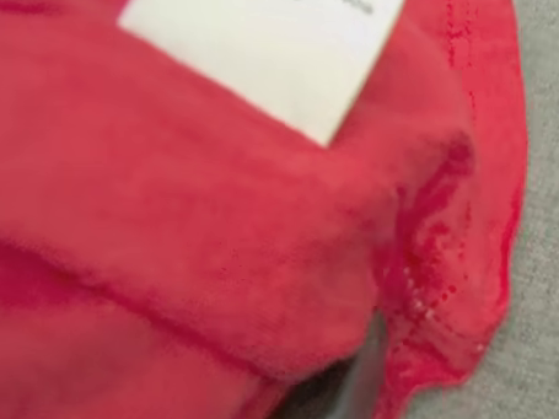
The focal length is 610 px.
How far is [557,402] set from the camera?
95 mm

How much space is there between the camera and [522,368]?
10.1 cm

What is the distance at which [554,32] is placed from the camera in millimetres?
166

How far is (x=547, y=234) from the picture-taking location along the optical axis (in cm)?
12.0

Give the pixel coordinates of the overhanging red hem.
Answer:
(445, 313)

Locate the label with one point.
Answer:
(267,26)

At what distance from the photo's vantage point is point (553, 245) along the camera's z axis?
118 mm

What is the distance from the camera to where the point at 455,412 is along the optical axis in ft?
0.32
